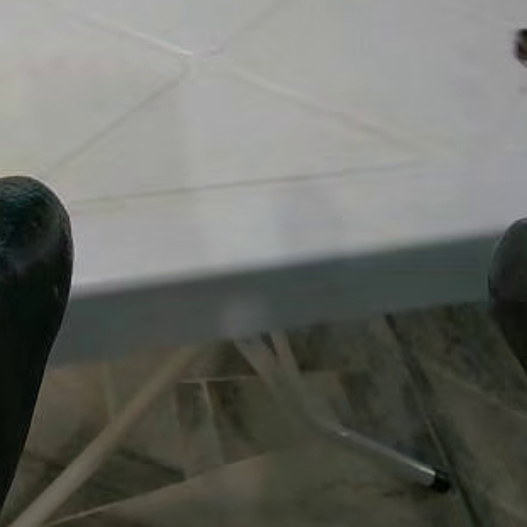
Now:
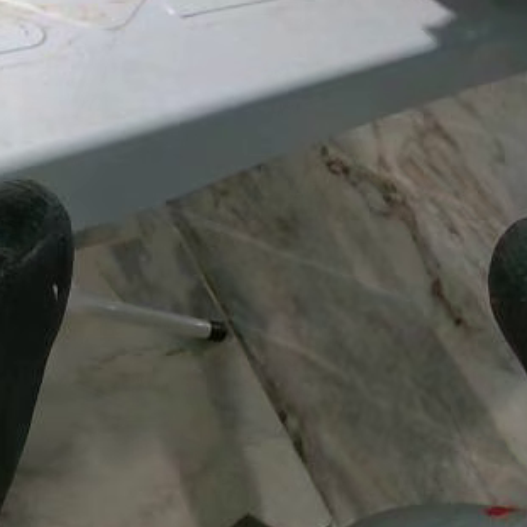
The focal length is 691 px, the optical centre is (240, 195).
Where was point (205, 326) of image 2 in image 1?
[428, 472]
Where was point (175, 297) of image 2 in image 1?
[399, 437]
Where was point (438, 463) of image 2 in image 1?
out of view
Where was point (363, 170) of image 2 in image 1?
out of view
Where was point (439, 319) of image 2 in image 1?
out of view
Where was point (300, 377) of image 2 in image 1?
out of view
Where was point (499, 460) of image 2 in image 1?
out of view
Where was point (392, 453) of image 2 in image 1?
out of view
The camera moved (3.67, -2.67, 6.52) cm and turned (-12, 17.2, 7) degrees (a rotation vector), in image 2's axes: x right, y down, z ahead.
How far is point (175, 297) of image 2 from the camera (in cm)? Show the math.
Same point in image 1: (399, 437)
Lens distortion: small
Corrected for the turn = (399, 437) rotated by (12, -17.2, -7) degrees = (204, 272)
Shift in x = 204 - 175 = 29 px
Pixels from centre = 204 - 240 = -36 px
Depth = (focal length · move right - pixels from centre · move ahead) / shift = (691 · 3.67 - (-36) · 6.52) / 29 = (2535.97 - (-234.72)) / 29 = 2770.69 / 29 = 95.5 cm
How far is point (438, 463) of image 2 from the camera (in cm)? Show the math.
Same point in image 1: out of view, so can't triangulate
Estimated depth ≈ 93.9 cm
